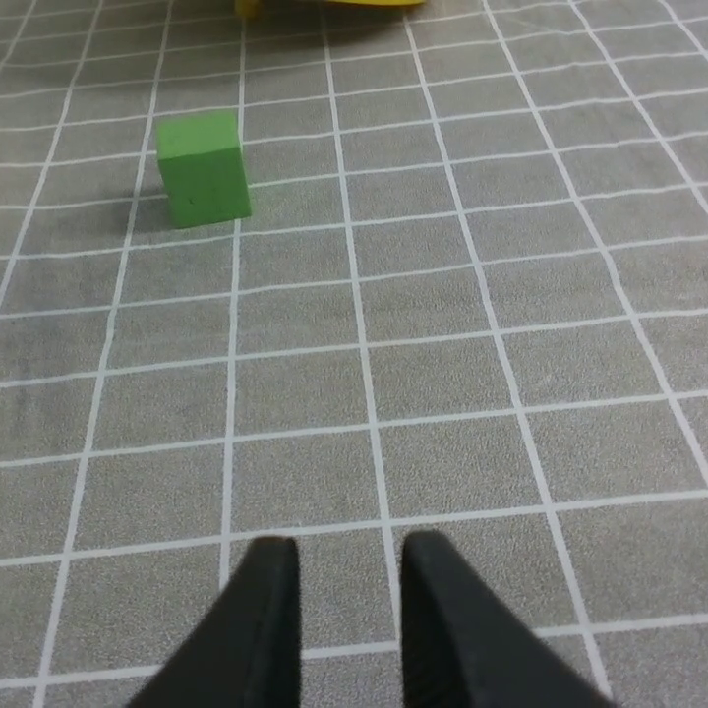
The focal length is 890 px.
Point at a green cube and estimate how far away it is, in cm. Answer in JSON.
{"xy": [197, 139], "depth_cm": 38.9}
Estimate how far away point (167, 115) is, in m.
0.49
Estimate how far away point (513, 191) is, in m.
0.40
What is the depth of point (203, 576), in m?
0.26
